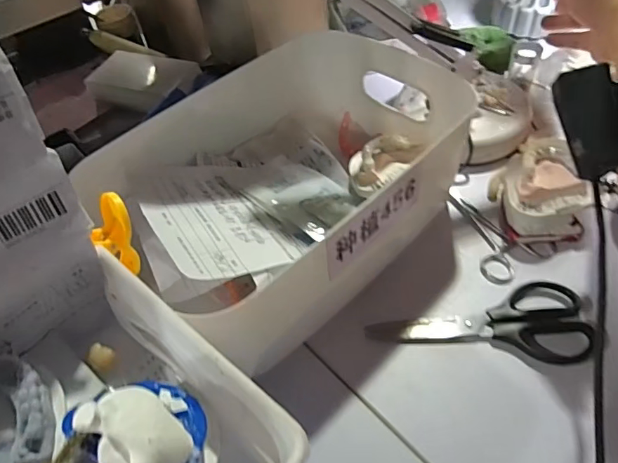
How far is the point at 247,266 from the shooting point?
0.339 metres

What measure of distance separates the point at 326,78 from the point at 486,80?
0.193 m

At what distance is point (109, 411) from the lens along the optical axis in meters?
0.205

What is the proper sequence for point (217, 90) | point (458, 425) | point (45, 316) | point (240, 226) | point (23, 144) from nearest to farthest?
1. point (23, 144)
2. point (45, 316)
3. point (458, 425)
4. point (240, 226)
5. point (217, 90)

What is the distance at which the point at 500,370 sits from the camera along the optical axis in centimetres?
34.9

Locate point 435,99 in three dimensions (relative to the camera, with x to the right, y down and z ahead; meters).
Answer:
(0.114, -0.118, 0.425)

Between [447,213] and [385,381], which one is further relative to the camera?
[447,213]

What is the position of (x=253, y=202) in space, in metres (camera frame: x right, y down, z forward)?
(-0.047, -0.025, 0.409)

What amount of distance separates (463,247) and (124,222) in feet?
0.938

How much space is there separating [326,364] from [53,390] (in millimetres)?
184

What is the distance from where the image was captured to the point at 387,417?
1.096ft

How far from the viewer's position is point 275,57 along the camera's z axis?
0.459m

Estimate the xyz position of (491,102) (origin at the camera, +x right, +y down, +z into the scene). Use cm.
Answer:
(19.6, -13.8, 50.4)

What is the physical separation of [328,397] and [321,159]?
233mm

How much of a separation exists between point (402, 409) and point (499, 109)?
1.087 feet

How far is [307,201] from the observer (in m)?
0.419

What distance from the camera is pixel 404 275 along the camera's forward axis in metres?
0.409

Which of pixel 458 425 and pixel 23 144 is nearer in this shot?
pixel 23 144

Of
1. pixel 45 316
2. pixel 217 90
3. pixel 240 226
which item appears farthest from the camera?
pixel 217 90

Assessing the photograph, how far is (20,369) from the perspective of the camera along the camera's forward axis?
0.794ft

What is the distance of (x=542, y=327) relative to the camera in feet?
1.204

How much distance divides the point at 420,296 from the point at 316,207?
11.6cm

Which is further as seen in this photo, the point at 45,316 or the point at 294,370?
the point at 294,370
